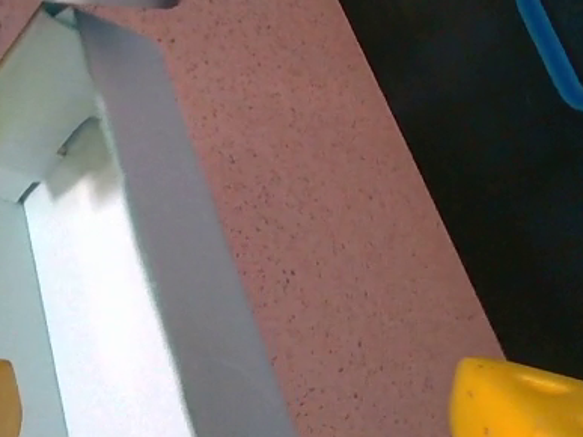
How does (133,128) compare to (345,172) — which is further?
(345,172)

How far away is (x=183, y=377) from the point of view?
130mm

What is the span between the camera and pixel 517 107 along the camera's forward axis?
539mm

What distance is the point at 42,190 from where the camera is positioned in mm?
235

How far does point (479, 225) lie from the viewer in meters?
0.588

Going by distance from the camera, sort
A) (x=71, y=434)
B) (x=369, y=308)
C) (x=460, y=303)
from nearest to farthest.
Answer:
1. (x=71, y=434)
2. (x=369, y=308)
3. (x=460, y=303)

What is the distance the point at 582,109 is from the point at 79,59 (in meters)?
0.458

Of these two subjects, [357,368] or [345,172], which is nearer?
[357,368]

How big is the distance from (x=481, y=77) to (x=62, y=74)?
1.452ft

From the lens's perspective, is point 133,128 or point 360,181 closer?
point 133,128

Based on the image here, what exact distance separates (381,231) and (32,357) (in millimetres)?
331

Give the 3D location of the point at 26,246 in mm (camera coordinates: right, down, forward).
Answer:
(-112, 12, 240)

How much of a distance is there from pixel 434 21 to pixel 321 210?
233 mm

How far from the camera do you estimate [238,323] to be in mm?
156

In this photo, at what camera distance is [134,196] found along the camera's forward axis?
14.6 cm

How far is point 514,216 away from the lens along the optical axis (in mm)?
571

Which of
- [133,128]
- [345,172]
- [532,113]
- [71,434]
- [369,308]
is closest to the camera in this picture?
[133,128]

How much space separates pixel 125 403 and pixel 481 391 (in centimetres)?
14.6

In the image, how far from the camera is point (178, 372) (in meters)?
0.130

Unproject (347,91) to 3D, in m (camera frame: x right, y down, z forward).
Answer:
(0.049, -0.115, 0.534)

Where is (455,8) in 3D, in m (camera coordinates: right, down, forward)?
(0.148, -0.191, 0.537)

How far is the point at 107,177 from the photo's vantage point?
0.210 m

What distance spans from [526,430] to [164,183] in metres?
0.109
